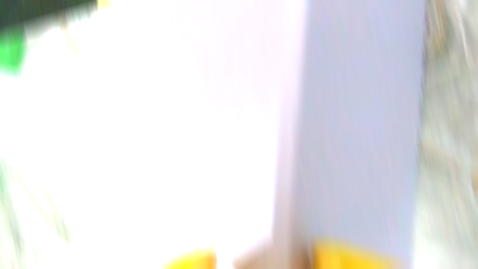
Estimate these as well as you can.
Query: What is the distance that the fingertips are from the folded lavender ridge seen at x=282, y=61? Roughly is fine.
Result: 0.04 m
